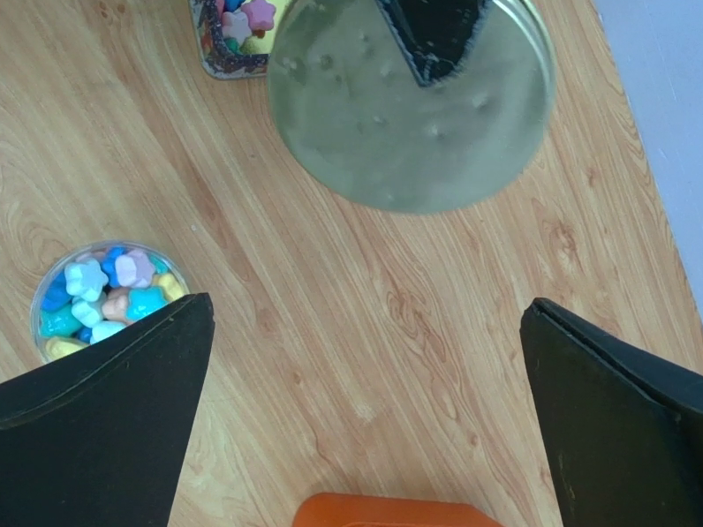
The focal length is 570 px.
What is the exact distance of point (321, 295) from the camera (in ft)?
1.413

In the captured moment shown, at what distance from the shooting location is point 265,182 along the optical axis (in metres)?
0.406

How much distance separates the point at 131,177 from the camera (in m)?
0.365

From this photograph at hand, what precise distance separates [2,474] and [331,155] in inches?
4.93

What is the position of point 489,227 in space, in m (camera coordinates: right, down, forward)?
(0.123, -0.032, 0.502)

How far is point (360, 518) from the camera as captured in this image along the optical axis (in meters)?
0.405

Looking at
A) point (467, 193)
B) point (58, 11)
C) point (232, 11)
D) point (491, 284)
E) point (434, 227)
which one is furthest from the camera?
point (491, 284)

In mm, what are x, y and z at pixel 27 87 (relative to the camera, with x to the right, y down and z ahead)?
(-191, -104, 336)

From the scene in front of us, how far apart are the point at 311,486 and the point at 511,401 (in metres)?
0.202

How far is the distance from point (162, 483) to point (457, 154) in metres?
0.115

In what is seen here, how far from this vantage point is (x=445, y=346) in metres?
0.486

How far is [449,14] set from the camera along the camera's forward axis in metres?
0.126

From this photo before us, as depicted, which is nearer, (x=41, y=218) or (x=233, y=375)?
(x=41, y=218)

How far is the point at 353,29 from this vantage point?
0.146 meters

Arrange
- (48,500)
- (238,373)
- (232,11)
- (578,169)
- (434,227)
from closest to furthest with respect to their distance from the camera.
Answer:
1. (48,500)
2. (232,11)
3. (238,373)
4. (434,227)
5. (578,169)

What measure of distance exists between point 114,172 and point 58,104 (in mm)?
50

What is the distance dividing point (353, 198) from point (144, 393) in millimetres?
97

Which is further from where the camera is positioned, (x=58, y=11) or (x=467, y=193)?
(x=58, y=11)

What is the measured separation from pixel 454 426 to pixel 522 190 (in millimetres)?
220

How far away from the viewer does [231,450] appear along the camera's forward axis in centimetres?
40.5

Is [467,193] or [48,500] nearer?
[48,500]

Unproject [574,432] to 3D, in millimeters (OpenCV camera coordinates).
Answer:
(43, 33, 110)

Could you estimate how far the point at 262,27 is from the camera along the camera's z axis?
38.3cm
